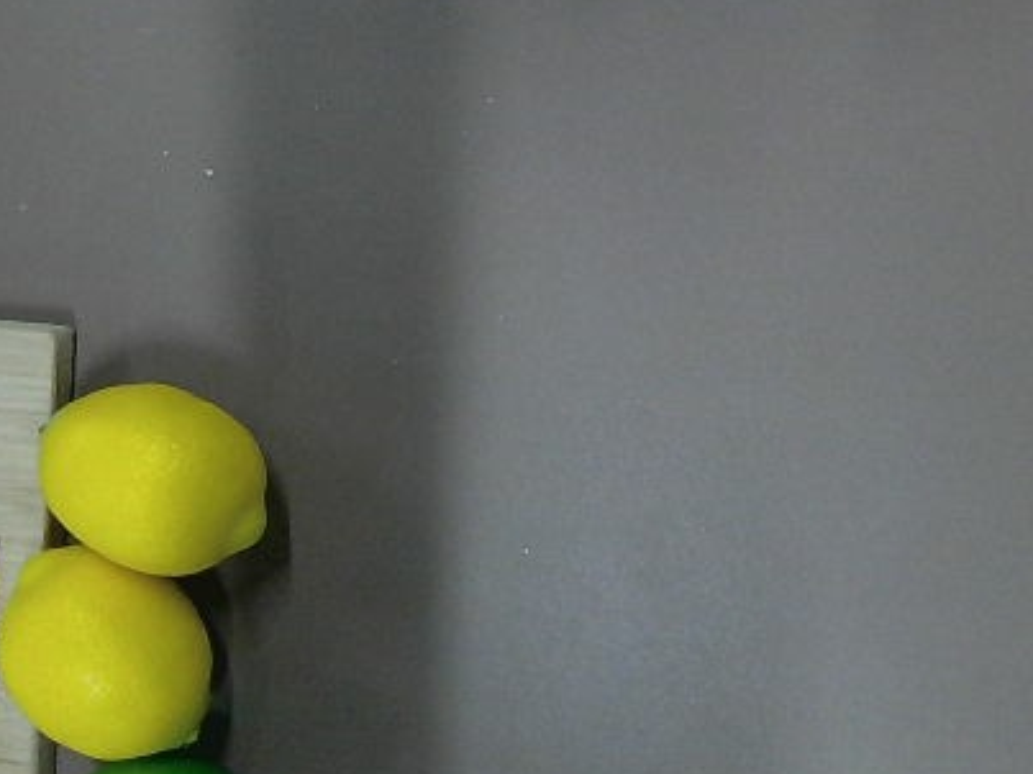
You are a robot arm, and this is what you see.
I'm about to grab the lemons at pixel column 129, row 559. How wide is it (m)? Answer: 0.081 m
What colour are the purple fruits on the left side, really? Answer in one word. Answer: Yellow
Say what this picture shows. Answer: Two lemons beside a pale, wood-grained object on a grey surface, with a bit of something green at the bottom edge.
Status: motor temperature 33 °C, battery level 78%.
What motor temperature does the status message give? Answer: 33 °C
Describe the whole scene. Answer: Two yellow lemons sit close together at the lower left, next to the edge of a pale object with a wood-like grain. A bit of something green shows at the bottom edge below them. The rest of the view is a mostly empty grey surface with a darker band of shadow and a few tiny white specks.
